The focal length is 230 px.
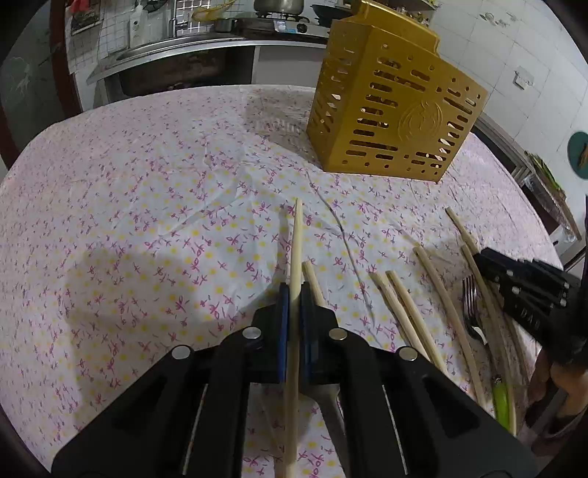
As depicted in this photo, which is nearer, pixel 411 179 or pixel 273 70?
pixel 411 179

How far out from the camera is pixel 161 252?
0.403 ft

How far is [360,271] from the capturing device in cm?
13.9

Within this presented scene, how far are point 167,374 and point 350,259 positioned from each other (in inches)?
4.78

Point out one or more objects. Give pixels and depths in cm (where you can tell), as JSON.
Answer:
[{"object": "pale chopstick", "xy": [296, 239], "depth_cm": 13.7}, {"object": "yellow slotted utensil holder", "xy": [393, 114], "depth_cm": 14.9}, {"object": "green-handled utensil", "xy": [502, 401]}, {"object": "metal fork", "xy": [472, 305], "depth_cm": 13.2}, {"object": "table", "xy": [147, 221], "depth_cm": 13.2}]

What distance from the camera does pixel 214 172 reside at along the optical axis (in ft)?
0.545

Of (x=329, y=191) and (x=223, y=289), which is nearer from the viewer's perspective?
(x=223, y=289)

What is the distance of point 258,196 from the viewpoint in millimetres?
159

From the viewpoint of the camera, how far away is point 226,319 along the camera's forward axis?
10.9 cm

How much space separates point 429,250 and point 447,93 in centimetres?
13.7

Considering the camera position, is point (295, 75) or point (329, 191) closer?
point (329, 191)

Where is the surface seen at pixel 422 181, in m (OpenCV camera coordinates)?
(0.143, -0.059, 0.219)

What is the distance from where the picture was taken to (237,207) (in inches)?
5.94

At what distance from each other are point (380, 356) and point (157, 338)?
0.107 m

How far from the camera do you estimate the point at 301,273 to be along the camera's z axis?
4.85 inches

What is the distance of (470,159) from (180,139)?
0.445 metres

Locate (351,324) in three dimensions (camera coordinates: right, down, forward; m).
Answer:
(0.033, 0.051, 0.118)

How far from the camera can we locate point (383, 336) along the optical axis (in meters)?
0.116
